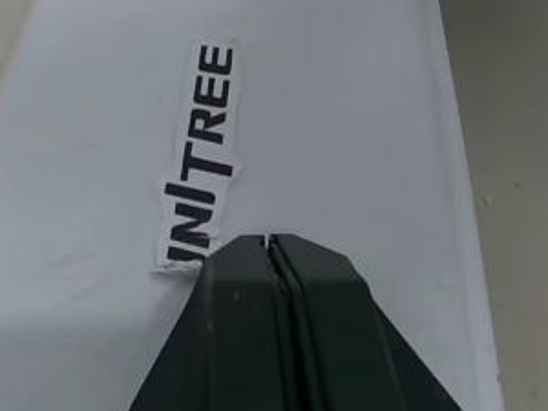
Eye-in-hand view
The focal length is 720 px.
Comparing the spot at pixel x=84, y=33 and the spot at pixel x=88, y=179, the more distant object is the spot at pixel x=84, y=33.
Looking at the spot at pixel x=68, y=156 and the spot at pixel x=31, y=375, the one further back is the spot at pixel x=68, y=156.
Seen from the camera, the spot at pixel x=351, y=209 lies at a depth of 10.7 centimetres.
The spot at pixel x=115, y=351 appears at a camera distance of 9.5 centimetres.
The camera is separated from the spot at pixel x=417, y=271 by 10.1 centimetres.
